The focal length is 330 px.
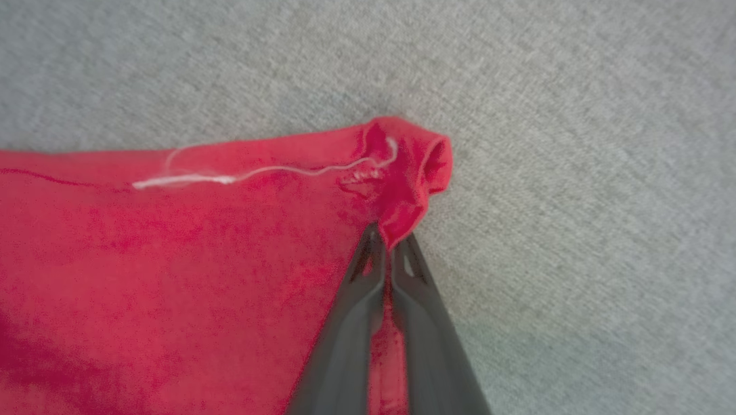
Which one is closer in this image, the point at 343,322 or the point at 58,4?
the point at 343,322

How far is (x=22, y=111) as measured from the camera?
0.315 ft

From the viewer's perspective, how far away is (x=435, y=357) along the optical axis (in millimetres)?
63

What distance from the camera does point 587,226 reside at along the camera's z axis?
96mm

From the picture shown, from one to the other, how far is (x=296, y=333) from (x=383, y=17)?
9.3cm

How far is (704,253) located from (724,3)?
7.5cm

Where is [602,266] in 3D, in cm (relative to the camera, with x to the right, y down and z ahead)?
(7.0, 1.8, 9.7)

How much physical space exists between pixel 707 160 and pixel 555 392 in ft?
0.277

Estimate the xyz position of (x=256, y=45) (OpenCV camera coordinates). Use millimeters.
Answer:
(-31, -44, 90)

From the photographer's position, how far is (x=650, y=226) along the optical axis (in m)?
0.096

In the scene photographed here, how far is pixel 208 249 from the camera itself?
97 mm

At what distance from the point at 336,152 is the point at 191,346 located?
0.241 ft

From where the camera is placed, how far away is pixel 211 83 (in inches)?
3.63

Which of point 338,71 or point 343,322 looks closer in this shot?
point 343,322

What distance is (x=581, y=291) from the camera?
99 mm

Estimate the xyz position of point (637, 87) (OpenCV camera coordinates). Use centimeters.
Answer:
(7.7, -3.4, 9.0)

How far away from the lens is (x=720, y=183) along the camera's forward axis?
0.308ft

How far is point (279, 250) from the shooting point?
0.315 feet

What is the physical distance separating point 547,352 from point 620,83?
8.2 centimetres

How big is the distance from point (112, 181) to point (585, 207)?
0.136 meters
